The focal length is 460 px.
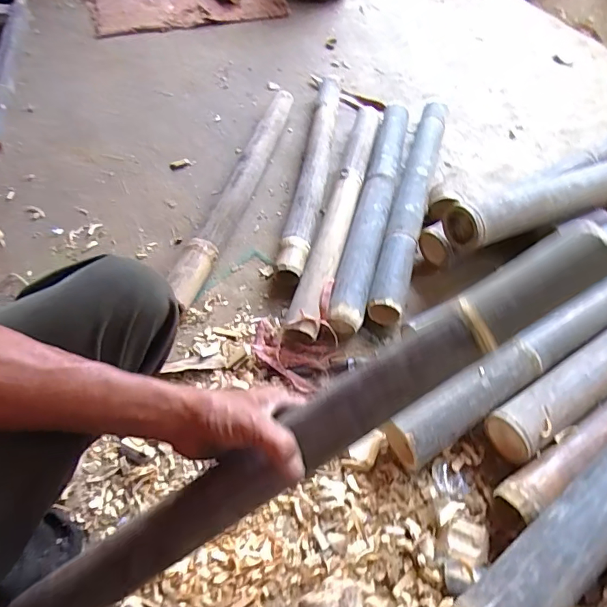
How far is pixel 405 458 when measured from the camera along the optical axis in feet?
2.09

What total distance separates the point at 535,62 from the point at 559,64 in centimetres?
7.4

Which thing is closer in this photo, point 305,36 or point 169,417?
point 169,417

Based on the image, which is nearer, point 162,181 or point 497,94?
point 162,181

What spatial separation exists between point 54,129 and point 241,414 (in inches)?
38.05

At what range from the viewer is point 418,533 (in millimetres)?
596

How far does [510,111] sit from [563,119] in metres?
0.14

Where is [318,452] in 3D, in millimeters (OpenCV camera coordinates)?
(15, 138, 430)

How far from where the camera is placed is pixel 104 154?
103.2 cm

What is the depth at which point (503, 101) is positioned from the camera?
3.959 feet

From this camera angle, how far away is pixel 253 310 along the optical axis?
79.6 cm

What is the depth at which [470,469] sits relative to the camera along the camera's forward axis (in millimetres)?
640

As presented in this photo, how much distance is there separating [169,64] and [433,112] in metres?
0.72

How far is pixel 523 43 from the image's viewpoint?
138.1 cm

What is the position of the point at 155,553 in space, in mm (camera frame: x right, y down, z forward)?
(-136, 231, 440)

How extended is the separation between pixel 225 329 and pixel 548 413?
0.50 m

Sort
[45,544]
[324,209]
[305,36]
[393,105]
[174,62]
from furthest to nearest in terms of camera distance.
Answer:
[305,36] > [174,62] > [393,105] > [324,209] > [45,544]

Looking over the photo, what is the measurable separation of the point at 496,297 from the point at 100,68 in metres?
1.29

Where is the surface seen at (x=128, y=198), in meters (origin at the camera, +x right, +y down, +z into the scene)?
(-0.360, -0.217, 0.953)

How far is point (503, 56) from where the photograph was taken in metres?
1.33

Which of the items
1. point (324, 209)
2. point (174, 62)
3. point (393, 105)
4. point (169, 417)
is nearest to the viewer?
point (169, 417)

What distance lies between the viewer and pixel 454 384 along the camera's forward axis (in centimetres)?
64.8

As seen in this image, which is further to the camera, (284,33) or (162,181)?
(284,33)
